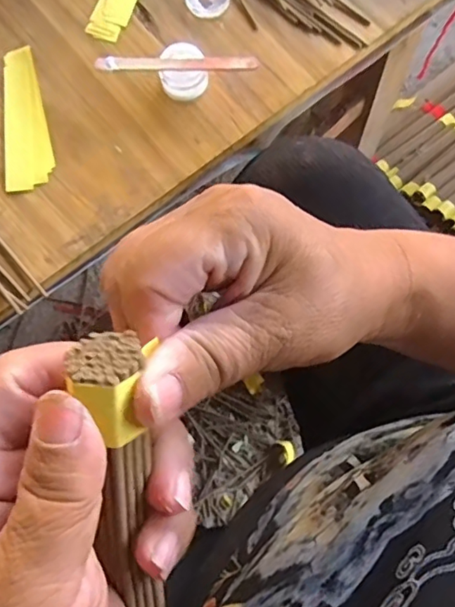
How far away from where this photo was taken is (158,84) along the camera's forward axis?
443mm

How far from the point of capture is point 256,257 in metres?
0.165

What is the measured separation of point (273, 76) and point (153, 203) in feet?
0.474

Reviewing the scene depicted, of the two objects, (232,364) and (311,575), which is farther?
(311,575)

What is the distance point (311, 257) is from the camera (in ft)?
0.568

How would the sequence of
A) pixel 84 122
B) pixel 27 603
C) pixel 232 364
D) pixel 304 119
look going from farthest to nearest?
pixel 304 119 → pixel 84 122 → pixel 232 364 → pixel 27 603

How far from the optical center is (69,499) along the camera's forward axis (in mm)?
140

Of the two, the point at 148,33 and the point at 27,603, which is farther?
the point at 148,33

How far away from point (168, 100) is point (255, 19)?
10.6cm

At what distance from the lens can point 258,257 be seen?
166mm

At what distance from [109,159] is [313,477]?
27.9 centimetres

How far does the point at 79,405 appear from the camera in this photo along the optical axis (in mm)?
146

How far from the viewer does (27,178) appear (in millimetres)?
423

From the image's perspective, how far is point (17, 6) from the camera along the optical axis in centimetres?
46.8

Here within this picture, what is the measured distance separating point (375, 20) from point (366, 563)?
0.425m

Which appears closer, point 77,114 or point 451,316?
point 451,316

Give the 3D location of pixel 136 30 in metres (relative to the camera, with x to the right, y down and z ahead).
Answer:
(-0.075, -0.226, 0.460)

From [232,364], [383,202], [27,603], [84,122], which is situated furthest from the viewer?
[84,122]

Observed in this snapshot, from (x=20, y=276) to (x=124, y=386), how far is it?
0.934 feet

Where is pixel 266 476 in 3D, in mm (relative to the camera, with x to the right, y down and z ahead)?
(56, 247, 777)

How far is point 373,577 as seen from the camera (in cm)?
19.0

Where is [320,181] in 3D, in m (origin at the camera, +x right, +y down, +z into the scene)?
(0.067, -0.088, 0.392)

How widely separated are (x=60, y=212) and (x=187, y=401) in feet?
0.984
